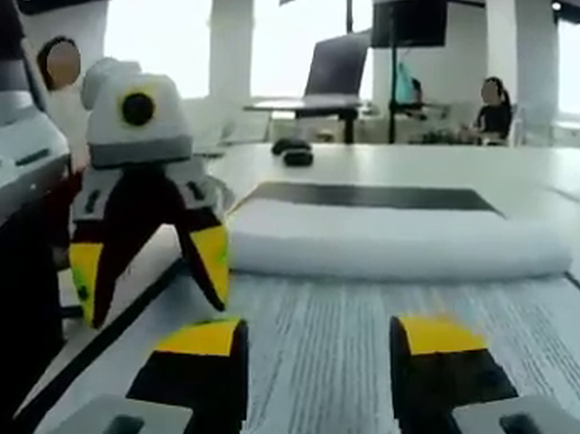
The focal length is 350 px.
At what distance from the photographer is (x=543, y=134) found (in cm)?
371.6

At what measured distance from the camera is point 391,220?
0.394m

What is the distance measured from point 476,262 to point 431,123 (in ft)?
8.085

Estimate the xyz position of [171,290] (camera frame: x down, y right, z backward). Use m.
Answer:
(0.057, -0.087, -0.251)

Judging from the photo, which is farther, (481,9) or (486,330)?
(481,9)

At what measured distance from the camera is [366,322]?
0.216 metres

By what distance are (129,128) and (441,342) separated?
23.2cm

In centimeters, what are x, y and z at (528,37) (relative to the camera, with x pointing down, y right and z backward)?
(-218.4, 306.9, -336.2)

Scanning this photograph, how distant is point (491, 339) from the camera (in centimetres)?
18.2

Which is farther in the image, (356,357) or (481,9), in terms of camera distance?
(481,9)

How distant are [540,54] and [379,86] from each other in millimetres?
2303

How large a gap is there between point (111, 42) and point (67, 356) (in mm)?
5664

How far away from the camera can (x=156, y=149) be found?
0.249m

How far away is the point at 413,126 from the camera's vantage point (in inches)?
94.28

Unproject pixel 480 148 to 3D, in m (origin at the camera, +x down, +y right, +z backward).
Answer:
(-0.188, 0.563, -0.933)

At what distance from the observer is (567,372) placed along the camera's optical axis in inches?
5.39

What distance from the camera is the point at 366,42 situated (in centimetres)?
98.7

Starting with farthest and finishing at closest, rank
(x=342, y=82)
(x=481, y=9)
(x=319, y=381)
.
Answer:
(x=481, y=9), (x=342, y=82), (x=319, y=381)

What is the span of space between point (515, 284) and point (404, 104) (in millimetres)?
2078

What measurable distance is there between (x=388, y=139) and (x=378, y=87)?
241.1cm

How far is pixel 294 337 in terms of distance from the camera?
0.672 feet

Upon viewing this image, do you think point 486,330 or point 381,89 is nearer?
point 486,330

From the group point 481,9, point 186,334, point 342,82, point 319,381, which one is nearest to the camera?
point 186,334
